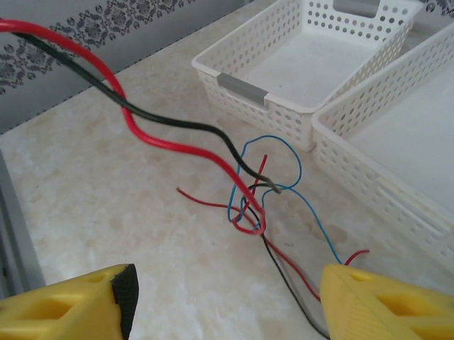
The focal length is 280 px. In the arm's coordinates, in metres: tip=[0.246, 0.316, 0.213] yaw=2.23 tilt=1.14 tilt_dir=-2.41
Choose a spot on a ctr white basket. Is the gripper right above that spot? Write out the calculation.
Ctr white basket: at (385, 134)
Going straight down, the gripper lands: below the image
Offset right in the image ≈ 0.183 m
Offset up in the image ≈ 0.241 m
Image right, in the arm's axes = (cos(yaw), sin(yaw)) = (cos(2.23), sin(2.23)) = (-0.612, 0.790)
Image up, in the arm's axes = (-sin(yaw), cos(yaw)) = (-0.790, -0.612)
Move = offset right * image right + offset up * image up = 0.183 * (-0.612, 0.790) + 0.241 * (-0.790, -0.612) = (-0.302, -0.003) m
New position = tip + move = (0.246, 0.316) + (-0.302, -0.003) = (-0.056, 0.313) m
Distance to move = sqrt((-0.302)^2 + (-0.003)^2) = 0.302 m
Lined up (within 0.02 m)? 0.302 >= 0.02, so no
